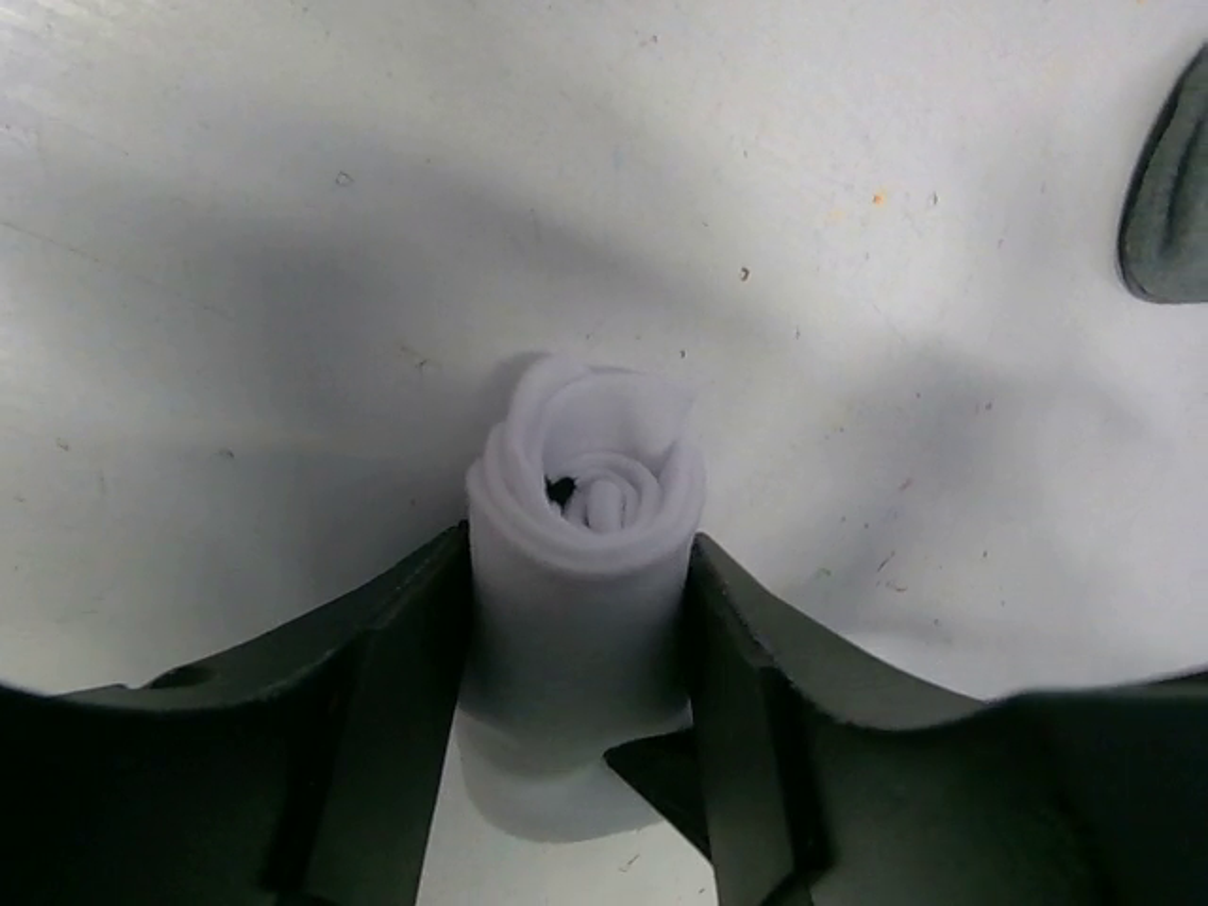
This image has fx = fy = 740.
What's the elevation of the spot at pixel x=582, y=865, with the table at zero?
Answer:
0.0 centimeters
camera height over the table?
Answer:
12.5 centimeters
